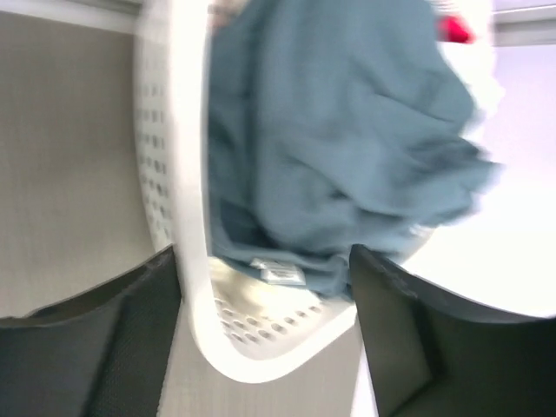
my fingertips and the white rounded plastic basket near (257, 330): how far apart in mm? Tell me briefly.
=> 83 mm.
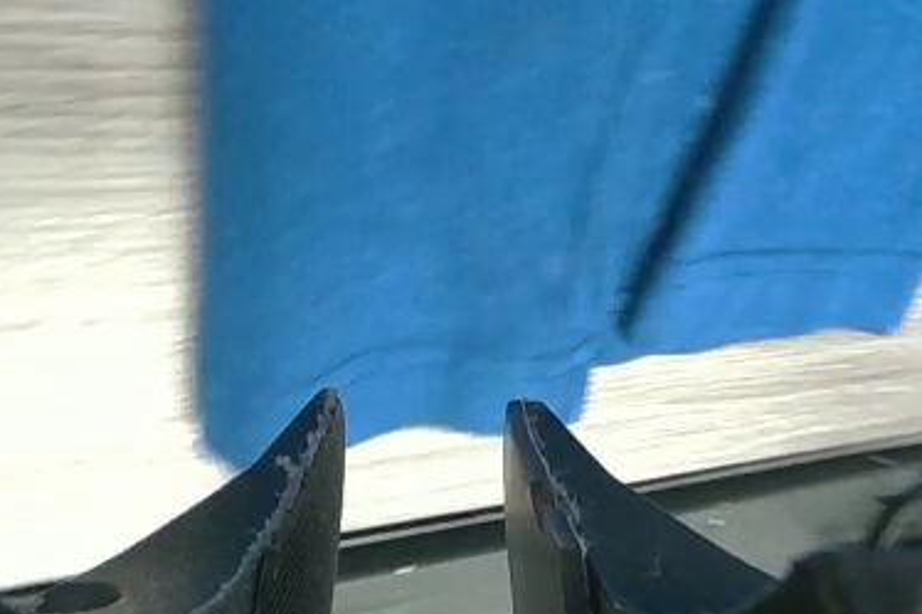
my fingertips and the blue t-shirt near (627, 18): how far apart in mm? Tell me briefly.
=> 105 mm.
